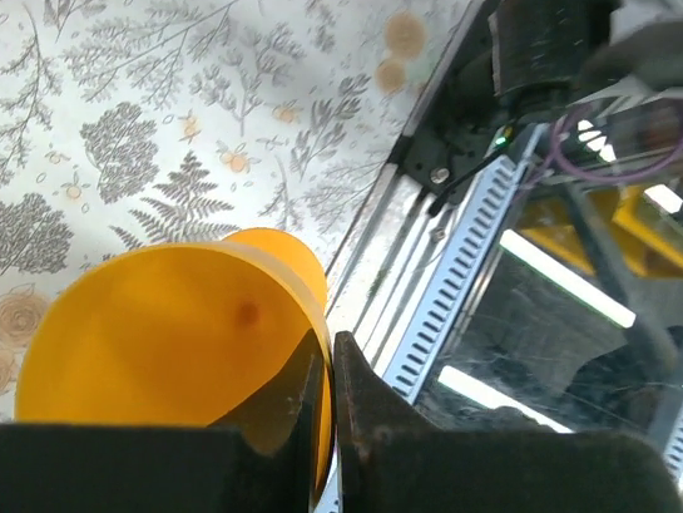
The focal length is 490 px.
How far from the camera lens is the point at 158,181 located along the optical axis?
1.219ft

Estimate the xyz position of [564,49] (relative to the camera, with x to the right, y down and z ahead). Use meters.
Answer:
(0.149, -0.138, 0.330)

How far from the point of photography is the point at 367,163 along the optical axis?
43.3 cm

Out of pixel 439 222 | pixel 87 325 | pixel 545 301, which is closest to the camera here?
pixel 87 325

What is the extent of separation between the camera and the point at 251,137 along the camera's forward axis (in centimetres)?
39.7

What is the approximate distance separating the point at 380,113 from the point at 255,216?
0.482 feet

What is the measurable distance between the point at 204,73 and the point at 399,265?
22.7 cm

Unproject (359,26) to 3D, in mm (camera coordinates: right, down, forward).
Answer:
(15, -200, 433)

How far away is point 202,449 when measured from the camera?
0.033 meters

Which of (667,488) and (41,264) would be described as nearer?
(667,488)

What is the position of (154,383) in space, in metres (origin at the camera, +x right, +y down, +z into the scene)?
(-0.066, 0.045, 0.168)

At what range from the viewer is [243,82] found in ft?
1.300

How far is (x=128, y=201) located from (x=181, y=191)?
0.128 ft

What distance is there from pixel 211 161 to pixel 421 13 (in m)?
0.241

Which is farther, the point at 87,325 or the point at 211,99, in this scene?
the point at 211,99

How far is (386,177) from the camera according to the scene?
44.0 cm

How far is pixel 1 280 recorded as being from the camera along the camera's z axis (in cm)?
33.3

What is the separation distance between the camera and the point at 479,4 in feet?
1.571

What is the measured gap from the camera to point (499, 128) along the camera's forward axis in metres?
0.462

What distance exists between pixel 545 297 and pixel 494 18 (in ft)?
0.897

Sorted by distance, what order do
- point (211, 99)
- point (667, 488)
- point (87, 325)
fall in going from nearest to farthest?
point (667, 488)
point (87, 325)
point (211, 99)

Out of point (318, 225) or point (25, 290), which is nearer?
point (25, 290)

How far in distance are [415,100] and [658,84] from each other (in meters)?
0.190
